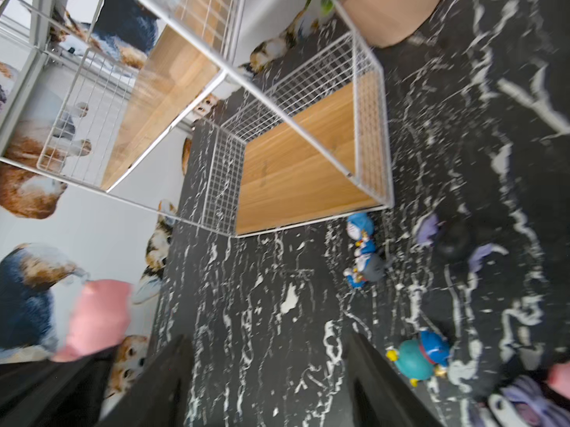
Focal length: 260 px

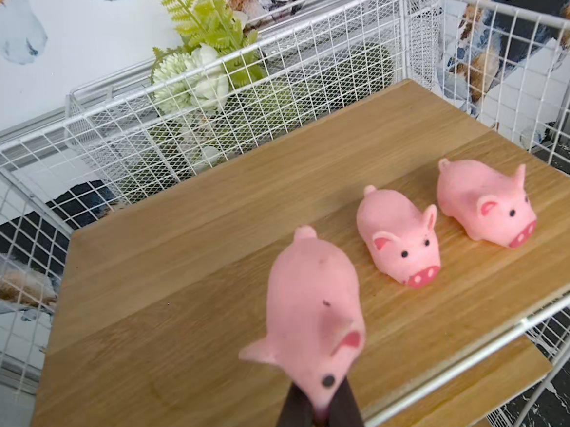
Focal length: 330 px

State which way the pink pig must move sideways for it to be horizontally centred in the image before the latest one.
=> Right.
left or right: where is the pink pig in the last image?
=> Right.
